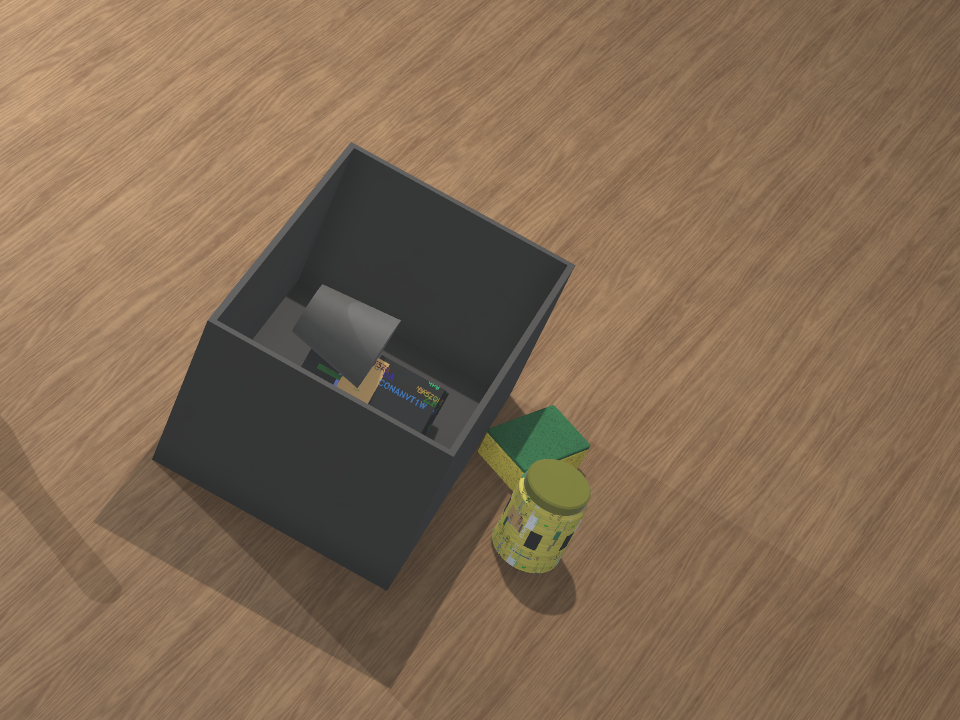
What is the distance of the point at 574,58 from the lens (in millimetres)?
4119

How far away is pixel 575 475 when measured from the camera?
3318 millimetres

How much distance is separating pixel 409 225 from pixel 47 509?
0.58 m

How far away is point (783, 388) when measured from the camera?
12.308 feet

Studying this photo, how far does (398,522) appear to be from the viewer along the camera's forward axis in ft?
10.45

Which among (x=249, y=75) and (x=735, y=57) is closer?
(x=249, y=75)

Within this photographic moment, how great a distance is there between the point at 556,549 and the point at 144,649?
0.51 metres

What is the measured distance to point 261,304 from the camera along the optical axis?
3.38 meters

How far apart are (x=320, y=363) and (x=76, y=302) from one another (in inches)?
11.72

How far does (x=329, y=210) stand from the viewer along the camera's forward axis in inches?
137.46

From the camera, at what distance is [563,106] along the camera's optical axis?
4026 millimetres

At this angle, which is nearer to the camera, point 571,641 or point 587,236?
point 571,641

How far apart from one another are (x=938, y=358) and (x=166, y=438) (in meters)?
1.17

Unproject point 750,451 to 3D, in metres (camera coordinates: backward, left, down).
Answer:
(-3.639, -0.335, 0.113)

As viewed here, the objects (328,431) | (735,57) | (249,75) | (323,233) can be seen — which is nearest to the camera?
(328,431)

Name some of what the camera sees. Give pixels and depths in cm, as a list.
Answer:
- jar (541,516): 328.1 cm
- cup (345,332): 327.2 cm

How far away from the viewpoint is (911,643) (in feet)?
11.45

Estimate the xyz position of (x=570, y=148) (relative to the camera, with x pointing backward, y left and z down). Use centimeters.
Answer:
(-396.2, -12.2, -28.5)
